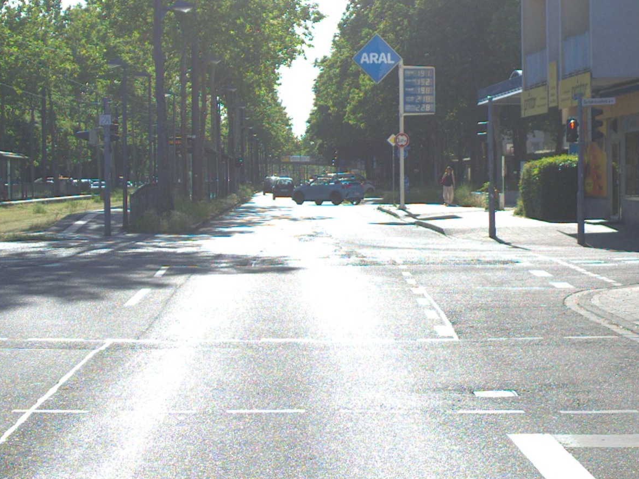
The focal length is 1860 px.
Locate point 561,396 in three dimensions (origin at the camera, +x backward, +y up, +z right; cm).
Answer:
(-1297, -108, 168)

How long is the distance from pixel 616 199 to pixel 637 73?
314 inches

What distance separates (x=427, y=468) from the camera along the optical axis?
994 centimetres

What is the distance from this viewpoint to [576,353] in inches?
623

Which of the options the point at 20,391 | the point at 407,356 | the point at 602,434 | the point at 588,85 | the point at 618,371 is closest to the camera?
the point at 602,434

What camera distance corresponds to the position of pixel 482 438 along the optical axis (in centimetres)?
1091

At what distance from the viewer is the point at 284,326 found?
18870mm

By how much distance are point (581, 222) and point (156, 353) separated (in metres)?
36.8

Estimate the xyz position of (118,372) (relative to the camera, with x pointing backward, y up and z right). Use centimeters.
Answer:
(-1443, -102, -156)

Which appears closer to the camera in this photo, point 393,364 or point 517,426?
point 517,426

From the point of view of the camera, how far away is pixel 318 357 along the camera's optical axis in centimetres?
1549

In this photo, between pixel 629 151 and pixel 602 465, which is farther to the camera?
pixel 629 151

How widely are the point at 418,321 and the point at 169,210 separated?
3246cm

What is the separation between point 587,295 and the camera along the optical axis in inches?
907

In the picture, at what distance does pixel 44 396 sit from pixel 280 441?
2668mm

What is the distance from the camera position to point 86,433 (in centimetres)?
1102

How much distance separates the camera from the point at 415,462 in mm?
10179

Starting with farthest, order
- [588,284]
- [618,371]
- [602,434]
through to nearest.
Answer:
[588,284]
[618,371]
[602,434]

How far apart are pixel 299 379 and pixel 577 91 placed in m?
36.5

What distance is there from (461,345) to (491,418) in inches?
198

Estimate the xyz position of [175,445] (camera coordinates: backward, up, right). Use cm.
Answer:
(-1059, -116, -82)

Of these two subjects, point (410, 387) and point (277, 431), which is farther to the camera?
point (410, 387)

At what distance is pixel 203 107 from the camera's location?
2637 inches
